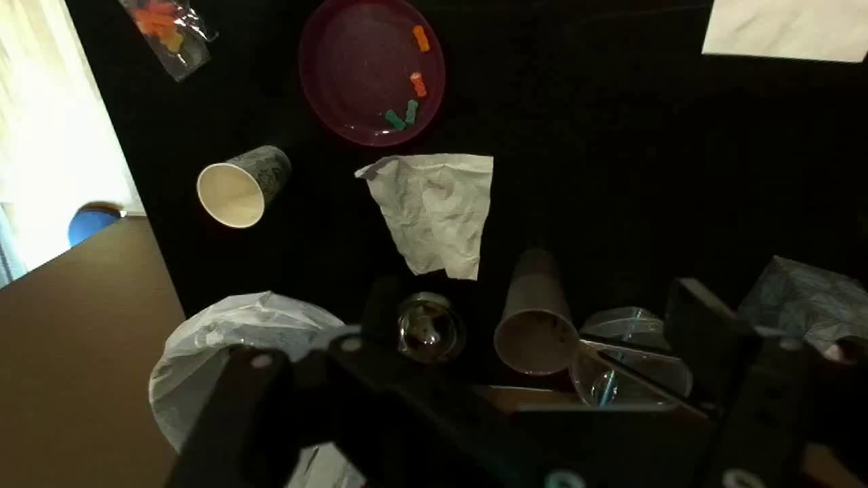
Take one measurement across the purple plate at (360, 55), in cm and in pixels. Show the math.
Actual size ~ 18.3 cm
Edge pixels: (300, 73), (444, 73)
Size in the image = 444 - 300 = 144 px
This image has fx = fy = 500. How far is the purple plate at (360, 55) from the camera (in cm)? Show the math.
Depth = focal length * actual size / size in the image = 500 * 18.3 / 144 = 63.5 cm
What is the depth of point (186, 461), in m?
0.080
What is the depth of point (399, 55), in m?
0.608
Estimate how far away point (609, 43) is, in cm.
56.5
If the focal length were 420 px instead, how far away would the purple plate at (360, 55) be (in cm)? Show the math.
Depth = focal length * actual size / size in the image = 420 * 18.3 / 144 = 53.4 cm
